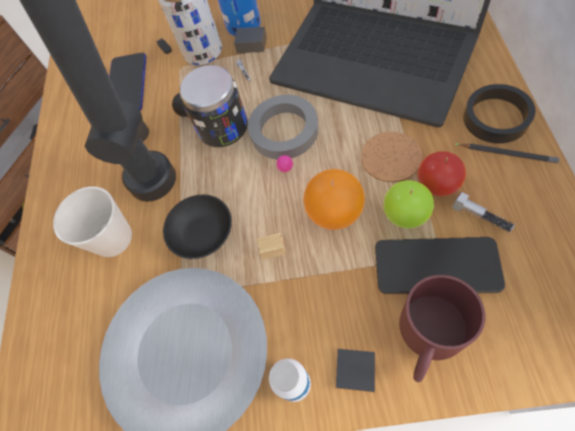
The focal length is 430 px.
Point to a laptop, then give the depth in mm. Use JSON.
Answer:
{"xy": [384, 54], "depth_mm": 742}

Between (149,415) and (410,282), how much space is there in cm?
37.0

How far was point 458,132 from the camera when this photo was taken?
67.2cm

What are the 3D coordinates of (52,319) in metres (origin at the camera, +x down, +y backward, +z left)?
(0.152, -0.620, 0.344)

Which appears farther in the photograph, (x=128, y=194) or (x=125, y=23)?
(x=125, y=23)

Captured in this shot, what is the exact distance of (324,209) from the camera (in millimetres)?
566

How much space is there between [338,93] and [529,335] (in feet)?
1.46

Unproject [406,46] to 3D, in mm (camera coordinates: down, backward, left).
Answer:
(-288, -743, -201)

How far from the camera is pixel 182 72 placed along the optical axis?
0.81m

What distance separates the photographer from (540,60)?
0.83 meters

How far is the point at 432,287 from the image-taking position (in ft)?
1.74

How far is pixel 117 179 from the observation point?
2.357 feet

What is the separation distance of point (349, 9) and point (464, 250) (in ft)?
1.62

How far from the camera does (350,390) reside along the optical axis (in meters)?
0.53

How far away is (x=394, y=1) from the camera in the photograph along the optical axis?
2.468 ft

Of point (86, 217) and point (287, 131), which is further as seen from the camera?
point (287, 131)

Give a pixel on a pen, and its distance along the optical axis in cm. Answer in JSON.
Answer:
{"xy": [510, 153], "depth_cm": 63.6}

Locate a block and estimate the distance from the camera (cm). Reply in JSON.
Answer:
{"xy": [250, 39], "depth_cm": 78.3}

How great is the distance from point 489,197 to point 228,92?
400 mm

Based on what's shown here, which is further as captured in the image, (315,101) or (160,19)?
(160,19)
